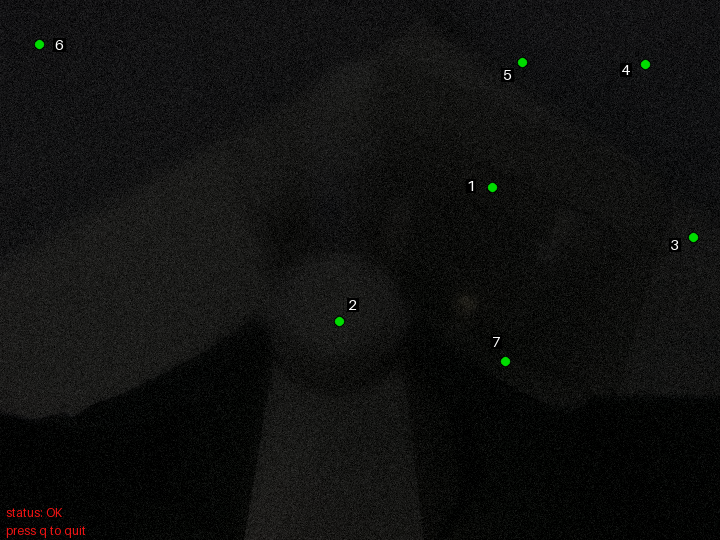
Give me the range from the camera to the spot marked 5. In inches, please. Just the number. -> 24.2
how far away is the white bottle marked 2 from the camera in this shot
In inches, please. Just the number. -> 4.8
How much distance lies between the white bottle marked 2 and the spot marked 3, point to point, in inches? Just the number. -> 21.5
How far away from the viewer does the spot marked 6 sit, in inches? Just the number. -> 13.1
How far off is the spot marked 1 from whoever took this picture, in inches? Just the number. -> 15.9
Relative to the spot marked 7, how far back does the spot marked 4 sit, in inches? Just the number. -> 8.4
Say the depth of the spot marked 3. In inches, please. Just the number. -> 19.6
